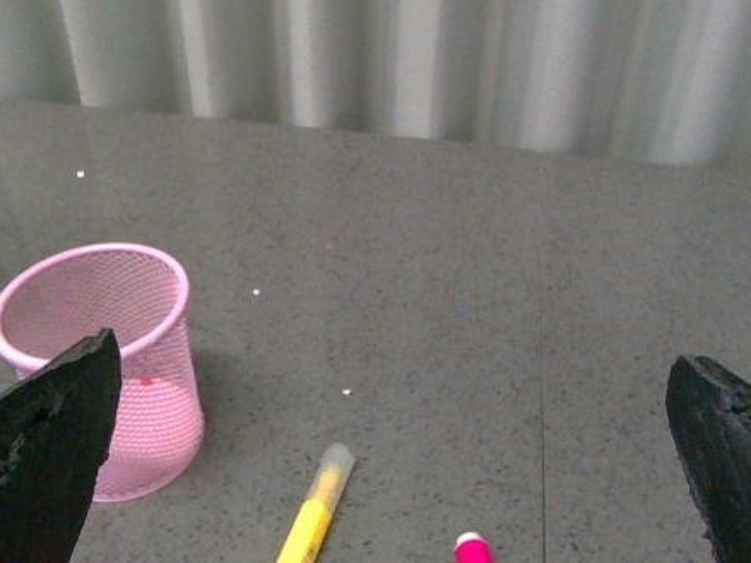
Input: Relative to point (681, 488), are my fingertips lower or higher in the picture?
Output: In the picture, the fingertips appear higher than point (681, 488).
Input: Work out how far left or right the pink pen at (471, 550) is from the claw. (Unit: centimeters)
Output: 5.0 centimeters to the right, roughly.
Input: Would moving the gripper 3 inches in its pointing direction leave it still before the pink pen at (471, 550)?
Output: Yes.
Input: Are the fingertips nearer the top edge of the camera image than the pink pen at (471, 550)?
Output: Yes.
